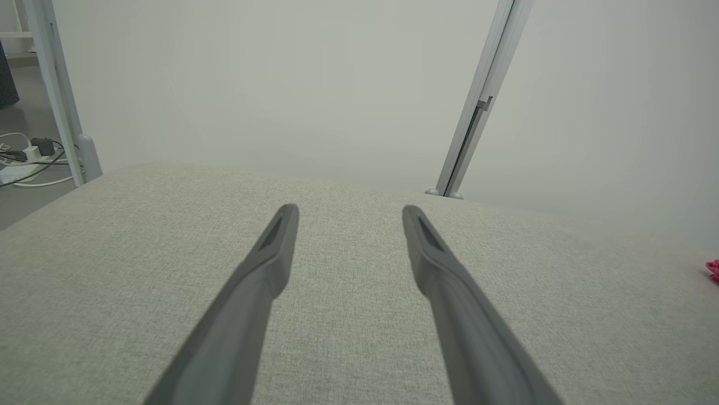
1. Tell me the distance from the camera to the spot at <383, 360>. Report lengths in centimeters. Digits only.
19.5
2. Camera-to-spot at <381, 348> range? Report lengths in centimeters. Digits only.
20.2
3. For my depth test, please say which of the spot at <527, 89> and the spot at <258, 226> is the farther object.
spot at <527, 89>
4. What's farther from the viewpoint: the spot at <301, 162> or the spot at <382, 382>?
spot at <301, 162>
